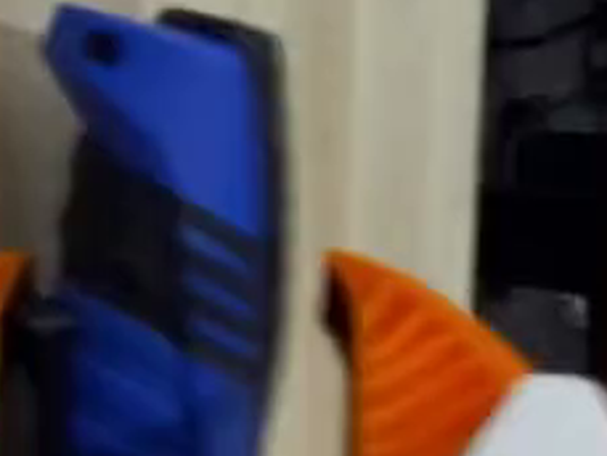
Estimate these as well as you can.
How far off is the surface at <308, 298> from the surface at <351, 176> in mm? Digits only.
49
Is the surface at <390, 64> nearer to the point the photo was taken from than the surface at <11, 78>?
No
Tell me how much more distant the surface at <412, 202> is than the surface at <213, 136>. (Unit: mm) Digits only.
226
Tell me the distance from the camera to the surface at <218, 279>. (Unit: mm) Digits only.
187
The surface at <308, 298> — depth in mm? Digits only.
354
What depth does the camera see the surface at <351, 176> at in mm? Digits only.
367
